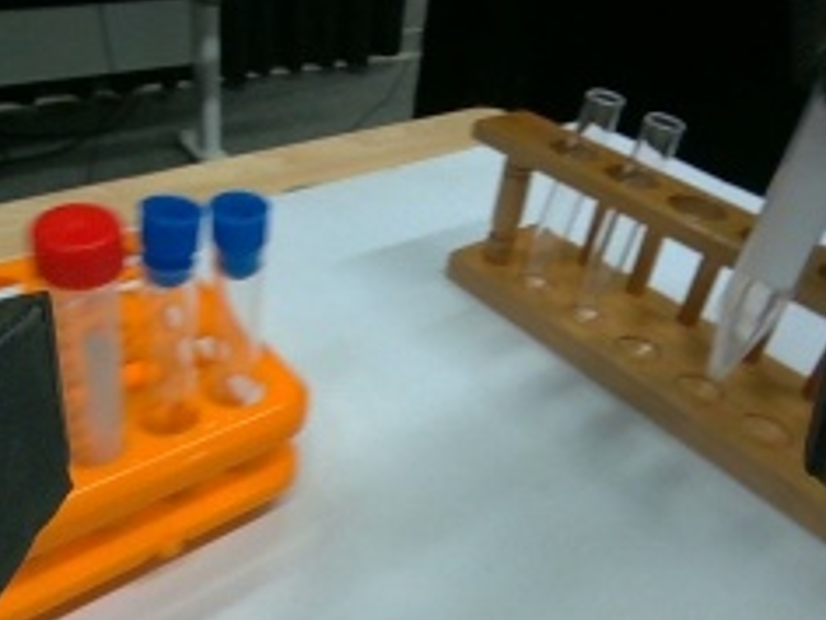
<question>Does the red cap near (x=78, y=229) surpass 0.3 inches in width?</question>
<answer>Yes.</answer>
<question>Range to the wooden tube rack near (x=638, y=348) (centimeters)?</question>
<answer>33.3 centimeters.</answer>
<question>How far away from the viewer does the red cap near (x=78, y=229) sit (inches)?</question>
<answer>6.6 inches.</answer>
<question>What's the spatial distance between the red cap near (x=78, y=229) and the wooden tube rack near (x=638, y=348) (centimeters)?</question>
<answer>25.0 centimeters.</answer>
